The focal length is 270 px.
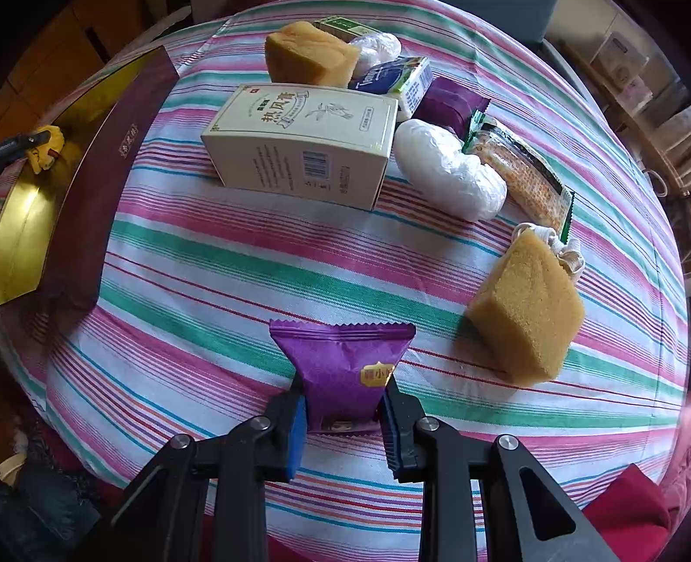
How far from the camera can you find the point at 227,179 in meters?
0.150

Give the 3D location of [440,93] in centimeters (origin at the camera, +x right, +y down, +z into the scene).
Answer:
(7.0, -14.1, 15.6)

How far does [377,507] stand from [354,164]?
0.615 ft

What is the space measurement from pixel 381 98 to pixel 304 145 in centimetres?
5.6

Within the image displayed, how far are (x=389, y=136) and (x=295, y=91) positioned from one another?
0.063 m

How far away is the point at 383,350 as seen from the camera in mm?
90

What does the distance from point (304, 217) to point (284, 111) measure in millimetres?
64

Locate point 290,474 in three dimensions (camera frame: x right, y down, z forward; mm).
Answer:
(-16, 54, 60)

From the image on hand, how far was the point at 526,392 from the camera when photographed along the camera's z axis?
0.134 meters

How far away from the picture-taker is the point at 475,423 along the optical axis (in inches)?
5.07

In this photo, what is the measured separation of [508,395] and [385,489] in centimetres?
9.4

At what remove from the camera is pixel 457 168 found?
13.0cm

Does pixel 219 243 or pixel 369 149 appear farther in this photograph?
pixel 219 243

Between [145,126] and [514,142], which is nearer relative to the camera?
[514,142]

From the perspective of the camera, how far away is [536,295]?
0.378ft

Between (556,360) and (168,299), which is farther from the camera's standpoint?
(168,299)

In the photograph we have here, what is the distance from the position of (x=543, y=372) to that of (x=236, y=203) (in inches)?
8.09

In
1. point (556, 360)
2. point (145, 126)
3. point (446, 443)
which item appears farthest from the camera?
point (145, 126)

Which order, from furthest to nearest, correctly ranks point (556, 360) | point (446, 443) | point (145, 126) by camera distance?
point (145, 126), point (556, 360), point (446, 443)

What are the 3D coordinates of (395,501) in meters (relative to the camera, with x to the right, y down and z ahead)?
(0.029, 0.126, 0.114)

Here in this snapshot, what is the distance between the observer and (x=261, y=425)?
72 mm

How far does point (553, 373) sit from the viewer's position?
0.105 meters

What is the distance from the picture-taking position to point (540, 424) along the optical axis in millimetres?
127
